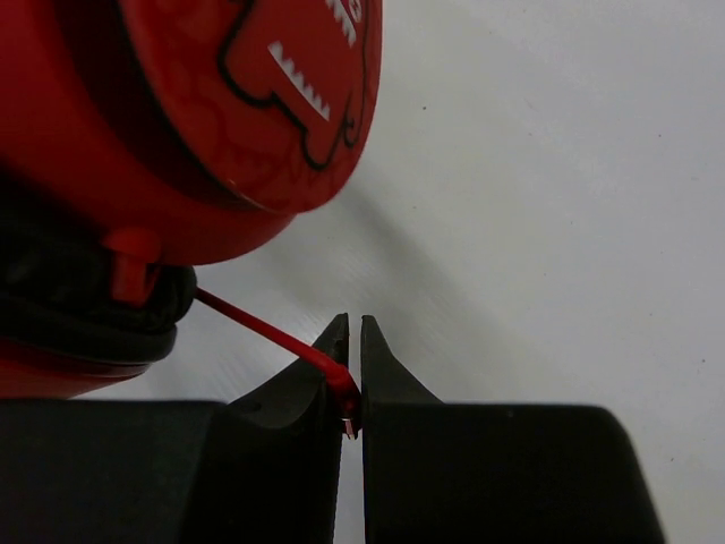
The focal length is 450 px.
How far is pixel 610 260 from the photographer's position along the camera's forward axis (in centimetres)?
28.2

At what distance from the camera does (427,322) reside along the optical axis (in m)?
0.27

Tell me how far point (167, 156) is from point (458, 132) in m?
0.28

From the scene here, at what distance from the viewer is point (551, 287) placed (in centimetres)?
27.7

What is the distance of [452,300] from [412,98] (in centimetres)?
16.2

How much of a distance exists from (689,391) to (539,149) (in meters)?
0.18

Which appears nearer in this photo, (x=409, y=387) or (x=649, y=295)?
(x=409, y=387)

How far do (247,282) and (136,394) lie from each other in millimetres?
93

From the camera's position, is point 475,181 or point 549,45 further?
point 549,45

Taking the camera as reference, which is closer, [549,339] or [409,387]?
[409,387]

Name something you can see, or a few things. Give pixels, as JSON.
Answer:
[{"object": "ear cup", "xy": [227, 102]}]

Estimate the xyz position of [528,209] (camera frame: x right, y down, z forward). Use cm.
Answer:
(10.5, -4.0, 29.8)

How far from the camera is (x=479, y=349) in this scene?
0.27 metres

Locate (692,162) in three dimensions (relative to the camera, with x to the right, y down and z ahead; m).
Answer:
(0.223, -0.074, 0.305)

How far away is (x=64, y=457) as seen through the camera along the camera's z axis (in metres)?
0.03

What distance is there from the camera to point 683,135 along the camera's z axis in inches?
12.37

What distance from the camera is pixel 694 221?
0.29 m

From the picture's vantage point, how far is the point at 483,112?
0.33 meters
